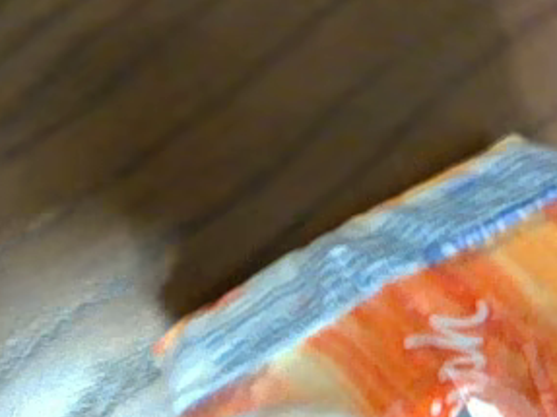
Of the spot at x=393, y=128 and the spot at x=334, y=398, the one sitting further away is the spot at x=393, y=128.
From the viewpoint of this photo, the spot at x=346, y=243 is 0.101 meters away.
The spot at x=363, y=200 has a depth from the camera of 0.115 meters.
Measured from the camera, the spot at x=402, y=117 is 0.114 meters away.
